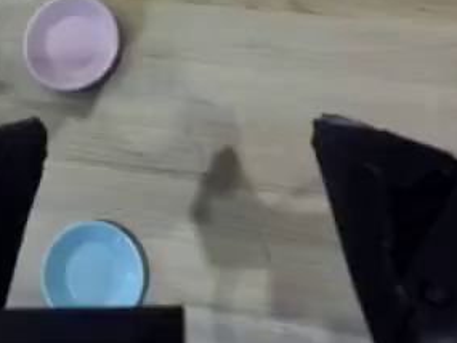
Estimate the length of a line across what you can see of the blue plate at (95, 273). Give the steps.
True size ≈ 7.6 cm
Edge pixels: (44, 264), (143, 264)
Size in pixels = 143 - 44 = 99 px
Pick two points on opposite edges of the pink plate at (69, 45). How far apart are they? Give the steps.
True size ≈ 7.9 cm
Edge pixels: (24, 42), (119, 42)
Size in pixels = 119 - 24 = 95 px
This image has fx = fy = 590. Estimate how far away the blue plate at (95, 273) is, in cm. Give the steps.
Depth = focal length · true size / size in pixels = 590 · 7.6 / 99 = 45.3 cm
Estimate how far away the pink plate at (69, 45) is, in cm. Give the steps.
Depth = focal length · true size / size in pixels = 590 · 7.9 / 95 = 49.1 cm
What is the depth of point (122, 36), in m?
0.471
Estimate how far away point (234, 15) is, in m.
0.457
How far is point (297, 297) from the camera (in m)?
0.417
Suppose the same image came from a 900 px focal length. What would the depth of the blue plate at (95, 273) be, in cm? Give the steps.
Depth = focal length · true size / size in pixels = 900 · 7.6 / 99 = 69.1 cm
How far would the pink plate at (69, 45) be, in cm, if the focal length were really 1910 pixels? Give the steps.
Depth = focal length · true size / size in pixels = 1910 · 7.9 / 95 = 158.8 cm
